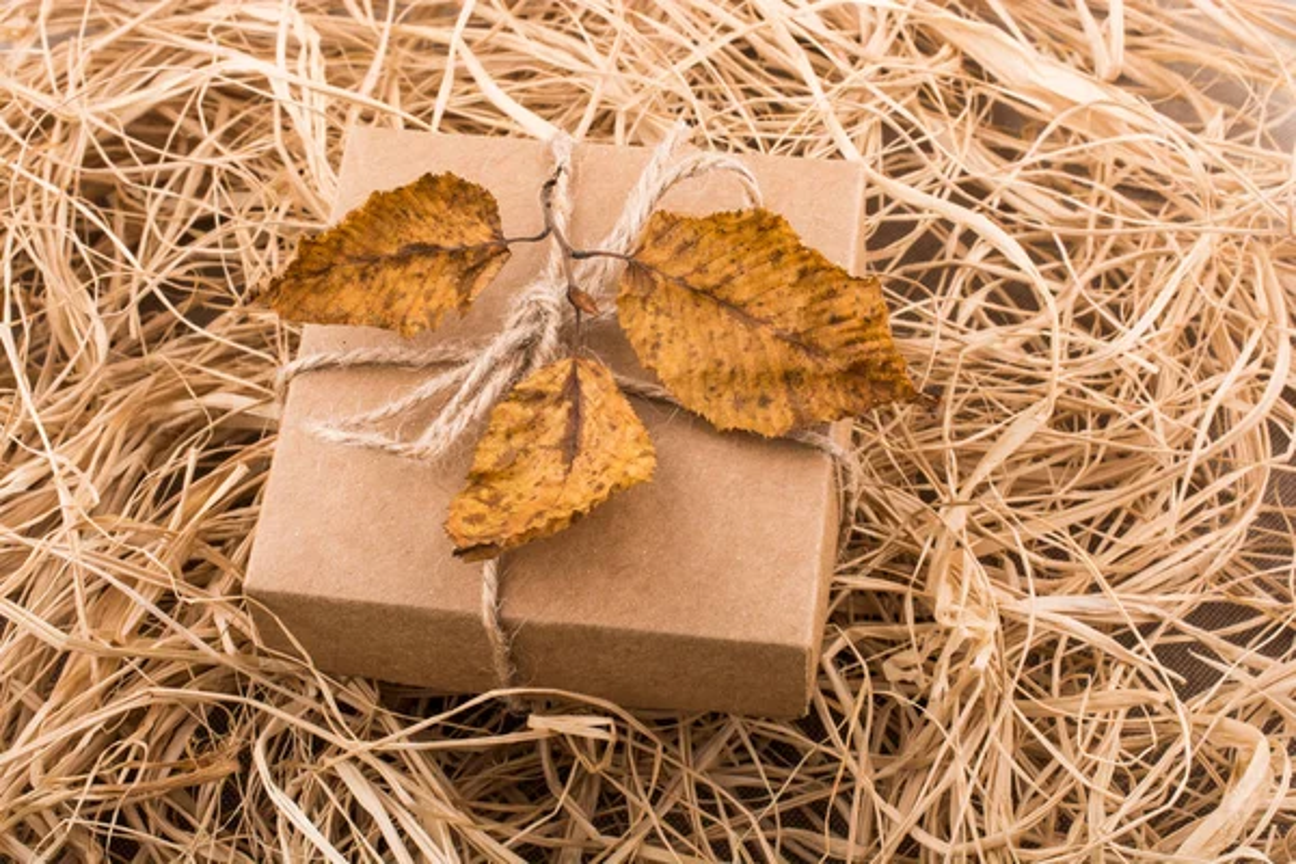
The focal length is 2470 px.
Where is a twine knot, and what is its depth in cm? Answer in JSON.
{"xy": [521, 344], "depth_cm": 48.8}
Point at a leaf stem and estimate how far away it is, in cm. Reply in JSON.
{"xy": [567, 258], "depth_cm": 49.2}
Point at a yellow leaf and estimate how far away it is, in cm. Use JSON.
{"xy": [757, 325], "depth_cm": 47.9}
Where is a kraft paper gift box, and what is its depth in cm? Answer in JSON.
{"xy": [605, 575], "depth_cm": 48.3}
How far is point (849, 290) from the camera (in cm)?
47.6
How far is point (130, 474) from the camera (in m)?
0.560
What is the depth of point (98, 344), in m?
0.562
